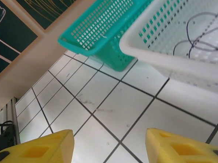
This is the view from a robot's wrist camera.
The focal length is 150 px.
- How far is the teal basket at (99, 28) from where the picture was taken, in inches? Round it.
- 20 inches.
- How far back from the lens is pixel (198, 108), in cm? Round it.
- 21 centimeters.
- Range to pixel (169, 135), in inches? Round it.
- 3 inches.
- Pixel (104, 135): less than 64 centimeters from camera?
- Yes.
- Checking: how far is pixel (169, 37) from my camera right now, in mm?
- 278 millimeters.
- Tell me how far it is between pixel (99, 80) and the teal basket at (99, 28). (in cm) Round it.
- 22 centimeters.
